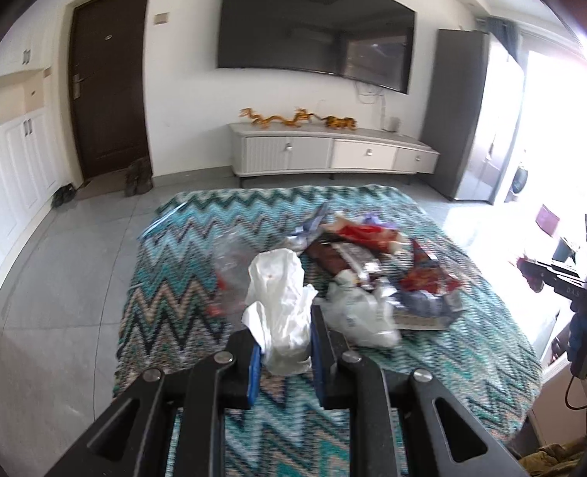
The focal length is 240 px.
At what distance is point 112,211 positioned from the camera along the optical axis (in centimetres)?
125.5

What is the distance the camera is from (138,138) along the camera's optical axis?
167.6 cm

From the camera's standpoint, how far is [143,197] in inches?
55.21

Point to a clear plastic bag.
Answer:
[233, 268]

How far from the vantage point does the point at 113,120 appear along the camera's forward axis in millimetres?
1477

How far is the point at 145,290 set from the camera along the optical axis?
26.1 centimetres

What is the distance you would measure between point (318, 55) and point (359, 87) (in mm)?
461

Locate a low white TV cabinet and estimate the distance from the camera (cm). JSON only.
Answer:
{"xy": [329, 152], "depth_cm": 154.0}

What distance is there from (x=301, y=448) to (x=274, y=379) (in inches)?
3.01

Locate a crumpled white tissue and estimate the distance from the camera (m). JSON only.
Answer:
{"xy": [279, 299], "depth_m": 0.107}

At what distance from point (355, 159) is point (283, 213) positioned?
1.40 meters

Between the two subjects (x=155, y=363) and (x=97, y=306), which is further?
(x=97, y=306)

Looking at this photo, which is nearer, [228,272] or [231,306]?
[231,306]

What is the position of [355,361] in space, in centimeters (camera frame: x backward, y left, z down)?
(-6.9, -2.1, 4.0)

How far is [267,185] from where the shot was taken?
61.12 inches

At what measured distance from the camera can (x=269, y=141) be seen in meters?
1.35

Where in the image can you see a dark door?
(109, 90)

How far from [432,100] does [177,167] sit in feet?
7.82

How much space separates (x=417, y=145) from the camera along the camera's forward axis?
1.75 meters

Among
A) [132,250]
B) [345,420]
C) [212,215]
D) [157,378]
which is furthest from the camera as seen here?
[132,250]

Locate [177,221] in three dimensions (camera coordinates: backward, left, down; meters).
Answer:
(-0.388, 0.207, -0.033)

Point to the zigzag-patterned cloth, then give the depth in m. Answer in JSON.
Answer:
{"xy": [167, 299], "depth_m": 0.258}
